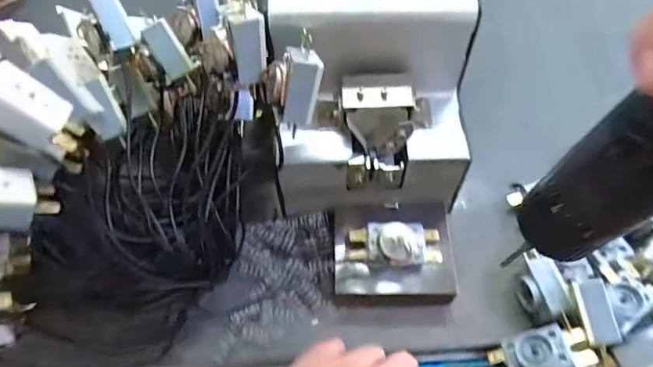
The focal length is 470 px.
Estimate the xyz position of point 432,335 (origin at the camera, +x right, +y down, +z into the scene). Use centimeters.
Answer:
(7.2, 10.3, 32.1)

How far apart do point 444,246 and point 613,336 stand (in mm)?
109

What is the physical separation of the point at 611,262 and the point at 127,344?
12.87 inches

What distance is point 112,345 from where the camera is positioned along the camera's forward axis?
0.31 meters

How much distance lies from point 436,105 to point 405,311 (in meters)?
0.14

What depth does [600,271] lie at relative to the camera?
0.32 meters

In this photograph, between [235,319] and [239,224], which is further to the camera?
[239,224]

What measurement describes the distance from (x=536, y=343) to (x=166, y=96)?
0.29 meters

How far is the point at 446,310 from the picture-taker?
0.33m

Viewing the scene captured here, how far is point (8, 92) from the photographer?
0.22 meters

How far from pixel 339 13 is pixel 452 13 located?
0.07 m

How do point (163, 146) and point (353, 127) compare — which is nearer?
point (353, 127)

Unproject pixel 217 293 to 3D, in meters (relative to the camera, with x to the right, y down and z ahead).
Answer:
(-0.076, 0.076, 0.324)

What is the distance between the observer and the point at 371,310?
328 mm

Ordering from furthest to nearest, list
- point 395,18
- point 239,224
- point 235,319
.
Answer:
point 239,224 > point 235,319 > point 395,18

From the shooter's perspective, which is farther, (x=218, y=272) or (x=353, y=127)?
(x=218, y=272)

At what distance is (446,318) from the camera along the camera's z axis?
324 millimetres

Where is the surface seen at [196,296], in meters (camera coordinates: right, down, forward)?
(-0.088, 0.077, 0.318)

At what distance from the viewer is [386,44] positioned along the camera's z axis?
0.30 meters

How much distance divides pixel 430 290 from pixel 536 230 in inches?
5.30

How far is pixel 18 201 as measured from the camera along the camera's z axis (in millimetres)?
226

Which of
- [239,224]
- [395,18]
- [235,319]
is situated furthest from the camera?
[239,224]

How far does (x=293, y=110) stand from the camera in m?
0.27
